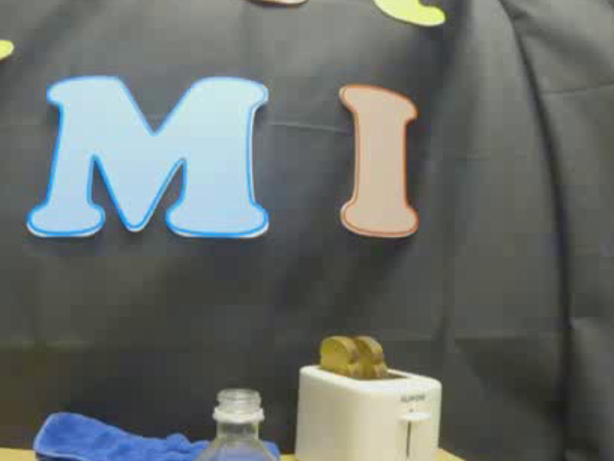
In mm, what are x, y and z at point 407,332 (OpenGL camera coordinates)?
(161, -176, -728)

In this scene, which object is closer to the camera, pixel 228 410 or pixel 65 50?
pixel 228 410

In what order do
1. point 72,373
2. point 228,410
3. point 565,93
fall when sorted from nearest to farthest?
point 228,410, point 72,373, point 565,93

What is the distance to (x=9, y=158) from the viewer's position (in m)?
0.639

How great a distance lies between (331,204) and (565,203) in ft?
1.340

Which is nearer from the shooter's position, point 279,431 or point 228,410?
point 228,410

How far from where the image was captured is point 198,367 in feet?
2.071

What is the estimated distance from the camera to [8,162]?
0.637m

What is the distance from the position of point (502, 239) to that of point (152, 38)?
69.5 centimetres

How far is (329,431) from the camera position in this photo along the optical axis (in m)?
0.563

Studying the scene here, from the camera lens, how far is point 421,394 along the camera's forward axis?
545mm

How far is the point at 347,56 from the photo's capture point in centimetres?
83.4

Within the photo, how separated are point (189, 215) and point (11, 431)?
455 millimetres

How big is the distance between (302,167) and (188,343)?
1.152ft

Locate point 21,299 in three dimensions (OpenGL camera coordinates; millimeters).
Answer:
(-406, -97, -593)

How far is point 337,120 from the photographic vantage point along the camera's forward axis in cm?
79.0

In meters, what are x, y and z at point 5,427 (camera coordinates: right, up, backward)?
(-0.439, -0.308, -0.540)

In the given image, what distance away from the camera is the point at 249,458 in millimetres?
255

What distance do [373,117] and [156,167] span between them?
0.382 meters

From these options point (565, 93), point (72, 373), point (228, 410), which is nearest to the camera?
point (228, 410)

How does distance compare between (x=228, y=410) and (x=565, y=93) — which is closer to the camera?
(x=228, y=410)

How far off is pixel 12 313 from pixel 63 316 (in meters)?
0.081

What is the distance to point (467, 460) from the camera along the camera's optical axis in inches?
26.90
